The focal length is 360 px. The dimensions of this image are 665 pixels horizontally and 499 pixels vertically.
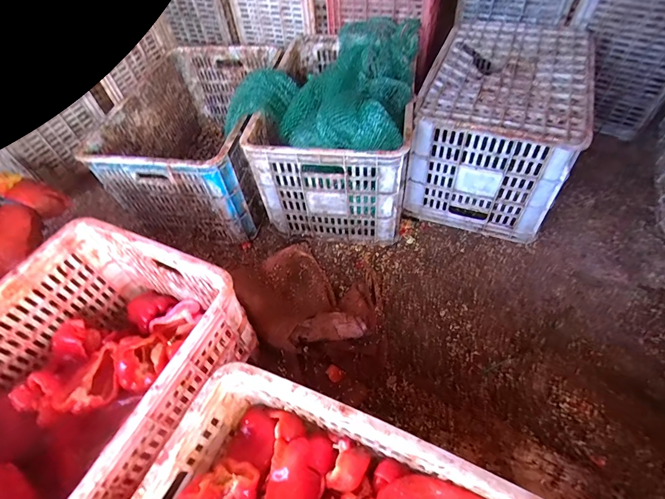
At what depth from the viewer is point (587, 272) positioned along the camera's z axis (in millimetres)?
824

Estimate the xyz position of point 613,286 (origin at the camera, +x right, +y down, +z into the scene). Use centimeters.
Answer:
(62.3, 8.2, 79.8)

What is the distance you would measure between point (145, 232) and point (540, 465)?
1.019 meters

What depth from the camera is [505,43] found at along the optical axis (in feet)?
2.992

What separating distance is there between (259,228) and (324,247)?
0.638ft

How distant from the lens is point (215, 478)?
0.463 m

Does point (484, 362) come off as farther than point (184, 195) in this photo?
No

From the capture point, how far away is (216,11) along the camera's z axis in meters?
1.136

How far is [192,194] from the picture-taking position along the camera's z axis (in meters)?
0.834

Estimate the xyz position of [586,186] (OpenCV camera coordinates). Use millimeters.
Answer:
(685, -170, 969)

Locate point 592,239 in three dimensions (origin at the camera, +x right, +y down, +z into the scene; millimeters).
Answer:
(644, -24, 890)

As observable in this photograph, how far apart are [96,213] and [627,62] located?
1.552 metres

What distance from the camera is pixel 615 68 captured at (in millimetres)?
974

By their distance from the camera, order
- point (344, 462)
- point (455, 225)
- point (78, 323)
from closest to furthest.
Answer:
point (344, 462)
point (78, 323)
point (455, 225)

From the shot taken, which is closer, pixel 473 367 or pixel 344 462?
pixel 344 462

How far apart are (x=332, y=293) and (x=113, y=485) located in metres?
0.508

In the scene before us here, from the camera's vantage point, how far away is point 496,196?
82.2 centimetres

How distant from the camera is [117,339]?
0.663 m

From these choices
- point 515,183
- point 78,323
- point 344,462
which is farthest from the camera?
point 515,183

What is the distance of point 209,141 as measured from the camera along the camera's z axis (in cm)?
124.3

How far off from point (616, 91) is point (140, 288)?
53.34 inches

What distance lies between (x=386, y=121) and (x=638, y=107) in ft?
2.835

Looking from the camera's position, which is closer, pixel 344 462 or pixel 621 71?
pixel 344 462
